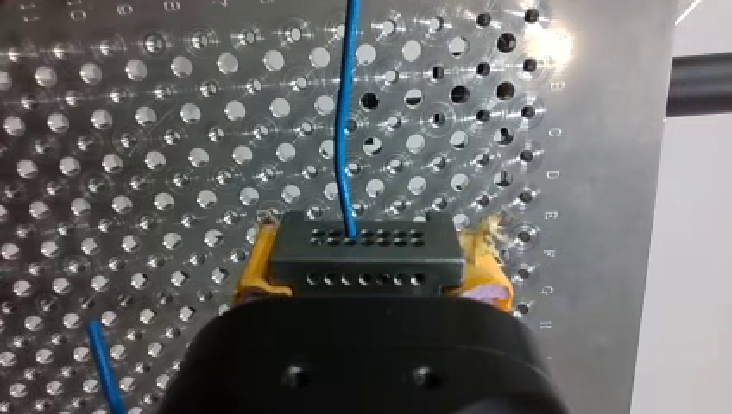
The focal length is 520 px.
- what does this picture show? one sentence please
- a wrist camera looks down past a black gripper part at a dark block with rows of holes, with a blue wire running up from it over a perforated metal plate marked with letters and numbers.
- what is distance of the point at (363, 237) to the camera
- approximately 0.129 m
- Checking: how far is pixel (328, 128) from my camera right now?
- approximately 0.238 m
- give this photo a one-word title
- wires
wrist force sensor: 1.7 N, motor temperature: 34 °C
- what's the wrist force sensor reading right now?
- it reads 1.7 N
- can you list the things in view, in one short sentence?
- there are two pieces of blue wire or cable, a dark block with rows of holes, some yellow-orange material, a black gripper part, a metal plate full of holes and a black bar at the right.
- Next, the distance between pixel (26, 385) and the point at (363, 237).
- approximately 0.259 m
